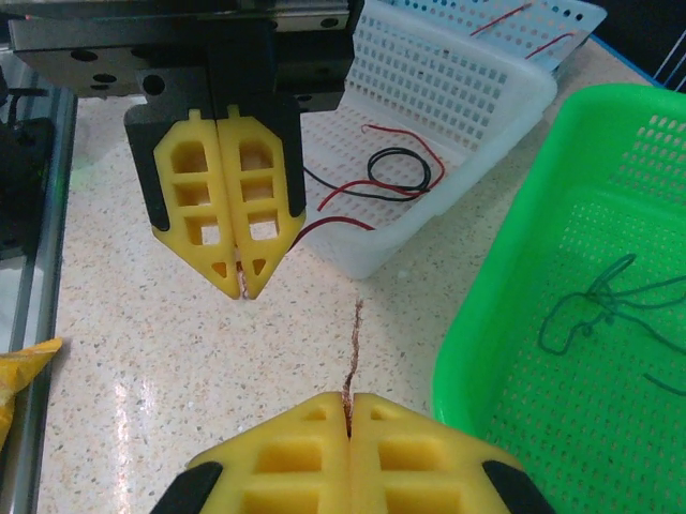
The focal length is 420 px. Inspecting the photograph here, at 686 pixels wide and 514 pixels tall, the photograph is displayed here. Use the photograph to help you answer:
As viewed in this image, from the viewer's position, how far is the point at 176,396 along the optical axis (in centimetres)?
29.8

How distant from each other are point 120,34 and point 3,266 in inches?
13.87

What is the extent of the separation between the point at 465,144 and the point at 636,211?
0.566 ft

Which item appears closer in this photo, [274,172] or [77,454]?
[274,172]

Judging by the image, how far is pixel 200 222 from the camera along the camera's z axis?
0.455 feet

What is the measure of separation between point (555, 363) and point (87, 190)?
1.491 ft

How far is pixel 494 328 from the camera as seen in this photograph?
0.873 feet

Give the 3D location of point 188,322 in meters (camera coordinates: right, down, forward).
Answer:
(-0.124, 0.049, 0.333)

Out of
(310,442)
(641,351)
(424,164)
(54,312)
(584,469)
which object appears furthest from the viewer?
(424,164)

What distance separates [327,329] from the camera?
0.33 metres

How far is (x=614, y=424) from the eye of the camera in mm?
281

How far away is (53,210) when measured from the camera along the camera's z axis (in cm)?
40.4

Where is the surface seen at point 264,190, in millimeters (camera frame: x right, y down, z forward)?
(-27, -24, 142)

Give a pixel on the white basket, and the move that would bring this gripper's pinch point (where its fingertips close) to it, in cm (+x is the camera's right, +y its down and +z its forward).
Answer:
(450, 106), offset (10.6, -19.2, 33.1)

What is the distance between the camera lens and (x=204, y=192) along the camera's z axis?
0.14m

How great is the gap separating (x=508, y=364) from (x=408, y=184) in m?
0.19

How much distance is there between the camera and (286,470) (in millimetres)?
74

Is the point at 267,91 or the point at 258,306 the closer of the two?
the point at 267,91

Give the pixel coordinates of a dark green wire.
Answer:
(590, 303)
